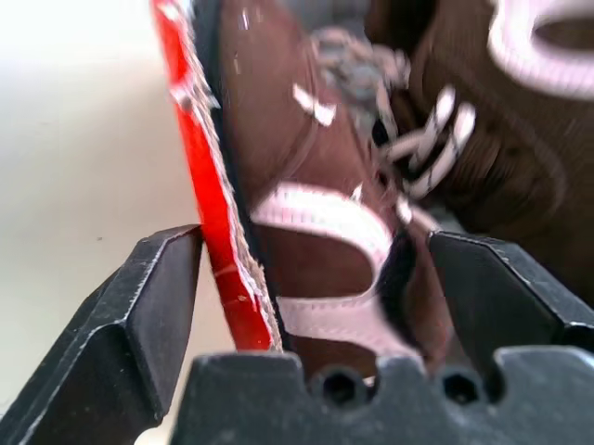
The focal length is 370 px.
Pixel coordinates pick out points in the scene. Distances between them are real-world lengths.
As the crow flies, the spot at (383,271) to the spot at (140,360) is 2.7 inches.
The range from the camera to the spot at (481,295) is 3.1 inches.
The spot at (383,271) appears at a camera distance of 4.1 inches.
